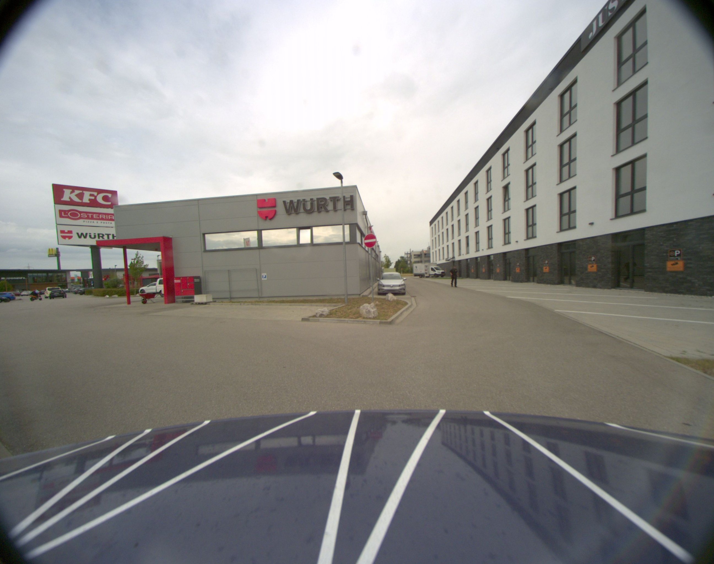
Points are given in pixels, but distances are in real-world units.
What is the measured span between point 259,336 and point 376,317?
3.78 m

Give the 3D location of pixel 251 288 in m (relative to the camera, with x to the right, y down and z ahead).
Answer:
(-6.77, 0.22, 15.90)

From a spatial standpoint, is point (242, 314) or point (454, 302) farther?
point (454, 302)

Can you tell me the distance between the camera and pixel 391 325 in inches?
295

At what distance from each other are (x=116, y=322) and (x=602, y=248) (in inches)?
942

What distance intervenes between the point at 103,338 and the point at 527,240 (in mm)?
26177

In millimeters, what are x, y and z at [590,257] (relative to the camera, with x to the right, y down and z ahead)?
(13194, -1566, 14246)

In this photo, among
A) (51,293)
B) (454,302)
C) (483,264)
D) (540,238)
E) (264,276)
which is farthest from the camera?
(51,293)

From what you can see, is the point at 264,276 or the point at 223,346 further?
the point at 264,276

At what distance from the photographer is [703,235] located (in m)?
9.09

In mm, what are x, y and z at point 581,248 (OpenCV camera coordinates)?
(13190, -2155, 14831)

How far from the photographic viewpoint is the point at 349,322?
304 inches

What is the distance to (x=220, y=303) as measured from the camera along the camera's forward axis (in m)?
15.2

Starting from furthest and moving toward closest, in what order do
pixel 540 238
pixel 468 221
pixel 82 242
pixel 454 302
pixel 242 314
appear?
pixel 82 242, pixel 468 221, pixel 540 238, pixel 454 302, pixel 242 314

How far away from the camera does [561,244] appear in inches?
648

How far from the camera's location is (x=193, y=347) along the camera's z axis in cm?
634

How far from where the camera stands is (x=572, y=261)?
16054 millimetres

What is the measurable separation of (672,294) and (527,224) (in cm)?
1206

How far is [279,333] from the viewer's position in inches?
287

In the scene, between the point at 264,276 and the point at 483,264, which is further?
the point at 483,264

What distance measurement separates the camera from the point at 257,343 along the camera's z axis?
630 cm

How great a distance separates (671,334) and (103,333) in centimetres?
1584

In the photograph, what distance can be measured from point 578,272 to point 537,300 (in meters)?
6.21
